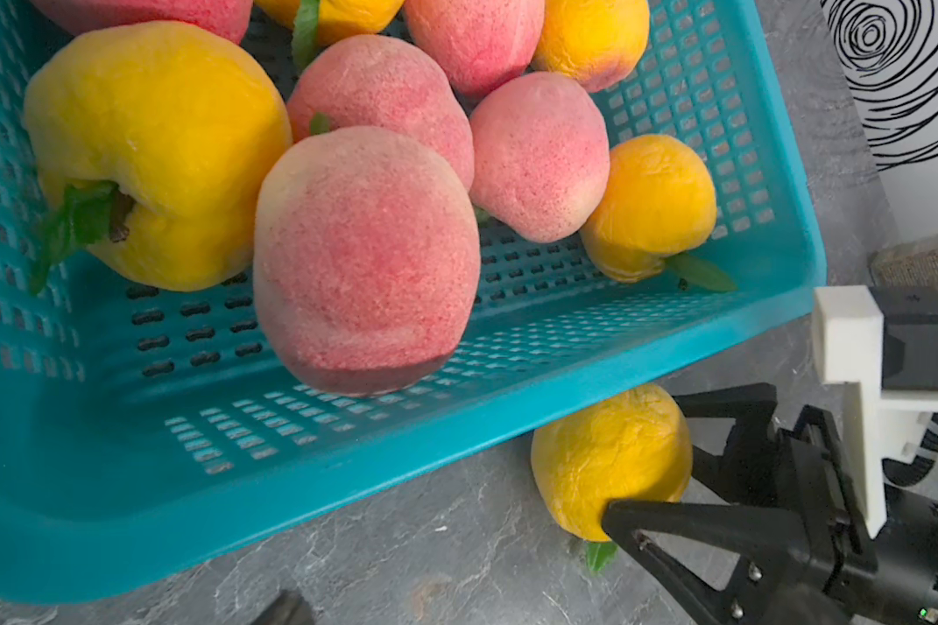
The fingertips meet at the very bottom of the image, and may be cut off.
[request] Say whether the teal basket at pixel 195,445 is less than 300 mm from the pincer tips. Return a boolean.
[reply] true
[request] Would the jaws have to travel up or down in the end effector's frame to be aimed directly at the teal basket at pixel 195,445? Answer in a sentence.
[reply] In the end effector's frame, the vertical direction toward the teal basket at pixel 195,445 is down.
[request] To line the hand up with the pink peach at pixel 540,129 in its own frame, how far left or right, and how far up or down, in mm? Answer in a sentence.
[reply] To line the gripper up with the pink peach at pixel 540,129 in its own frame, it should move 1 mm left and 27 mm up.
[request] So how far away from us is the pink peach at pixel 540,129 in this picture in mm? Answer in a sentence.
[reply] The distance from the camera to the pink peach at pixel 540,129 is 261 mm.
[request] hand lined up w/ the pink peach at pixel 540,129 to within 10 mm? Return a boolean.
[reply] false
